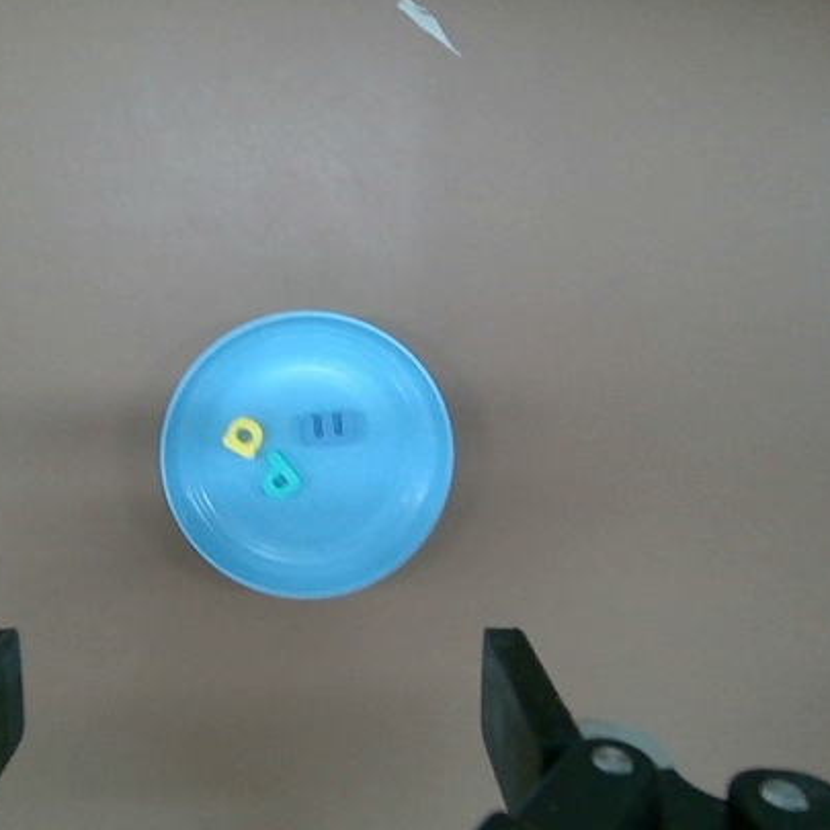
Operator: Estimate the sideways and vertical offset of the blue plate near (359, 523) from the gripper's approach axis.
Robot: The sideways and vertical offset from the gripper's axis to the blue plate near (359, 523) is 49 mm right and 96 mm down.
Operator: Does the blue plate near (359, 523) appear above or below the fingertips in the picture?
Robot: The blue plate near (359, 523) appears above the fingertips in the picture.
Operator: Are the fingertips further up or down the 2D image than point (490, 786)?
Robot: The fingertips are further up in the 2D image.
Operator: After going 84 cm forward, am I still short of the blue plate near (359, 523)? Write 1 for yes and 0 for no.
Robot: 0
